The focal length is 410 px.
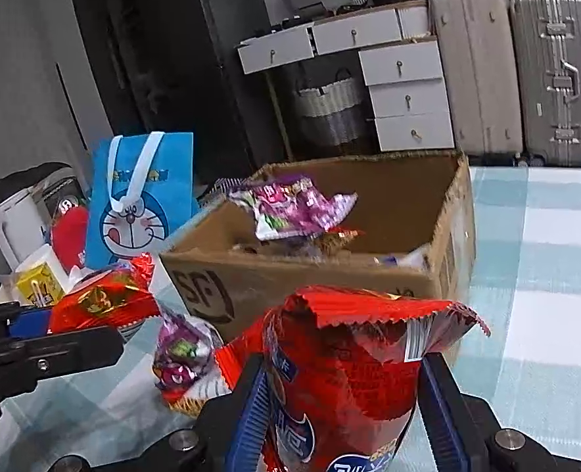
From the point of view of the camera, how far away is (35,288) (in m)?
0.61

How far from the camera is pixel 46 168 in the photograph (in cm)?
196.1

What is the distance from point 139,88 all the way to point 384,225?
112.74 inches

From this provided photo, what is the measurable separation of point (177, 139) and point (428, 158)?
1.676 feet

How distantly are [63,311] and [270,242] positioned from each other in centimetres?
18.2

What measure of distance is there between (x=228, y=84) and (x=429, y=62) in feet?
3.61

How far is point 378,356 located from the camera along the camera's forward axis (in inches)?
3.96

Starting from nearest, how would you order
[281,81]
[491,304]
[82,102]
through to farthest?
[491,304]
[281,81]
[82,102]

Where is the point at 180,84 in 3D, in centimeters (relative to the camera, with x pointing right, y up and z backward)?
(-72.1, 96.6, -239.0)

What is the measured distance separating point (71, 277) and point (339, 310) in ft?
2.82

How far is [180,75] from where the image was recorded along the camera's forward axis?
7.701ft

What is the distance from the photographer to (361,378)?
100 millimetres

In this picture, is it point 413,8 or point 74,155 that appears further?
point 74,155

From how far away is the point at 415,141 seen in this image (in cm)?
187.6

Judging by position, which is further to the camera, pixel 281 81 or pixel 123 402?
pixel 281 81

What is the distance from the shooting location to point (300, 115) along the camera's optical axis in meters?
2.17

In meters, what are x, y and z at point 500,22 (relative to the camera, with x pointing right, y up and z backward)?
(0.832, 0.915, -1.344)

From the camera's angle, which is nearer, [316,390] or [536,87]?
[316,390]

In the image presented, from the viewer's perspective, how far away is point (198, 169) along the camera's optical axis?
2.72 metres

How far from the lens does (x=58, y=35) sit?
2862 millimetres

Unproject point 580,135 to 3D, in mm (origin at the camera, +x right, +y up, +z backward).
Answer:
(1220, 463, -1366)

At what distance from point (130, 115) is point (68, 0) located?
1286 mm

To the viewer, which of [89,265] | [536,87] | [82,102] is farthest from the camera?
[82,102]
